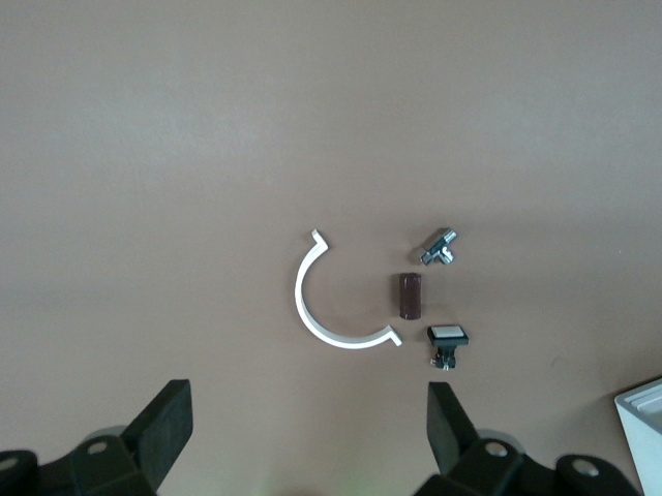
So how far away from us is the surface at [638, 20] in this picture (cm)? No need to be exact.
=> Roughly 51 centimeters.
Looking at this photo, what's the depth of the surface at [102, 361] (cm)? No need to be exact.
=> Its depth is about 58 centimeters.
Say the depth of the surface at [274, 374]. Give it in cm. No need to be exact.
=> Estimated at 59 centimeters.
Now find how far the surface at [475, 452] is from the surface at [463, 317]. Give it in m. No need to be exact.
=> 0.50 meters or so.
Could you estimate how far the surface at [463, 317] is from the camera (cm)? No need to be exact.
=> I'd estimate 58 centimeters.
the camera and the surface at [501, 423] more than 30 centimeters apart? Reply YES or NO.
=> YES
